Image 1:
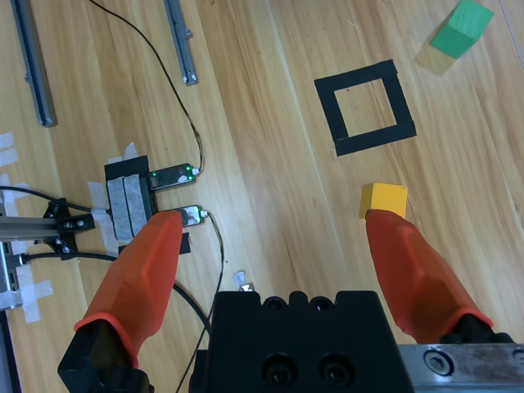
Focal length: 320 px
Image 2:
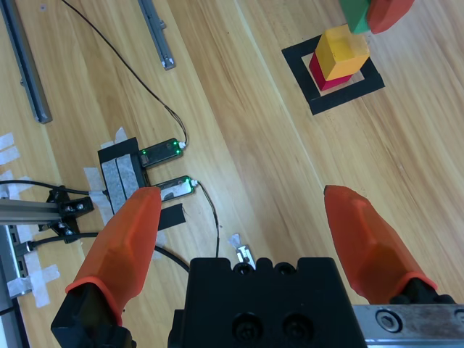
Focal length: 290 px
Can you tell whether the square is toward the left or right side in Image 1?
Right.
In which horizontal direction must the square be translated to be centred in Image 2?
Left.
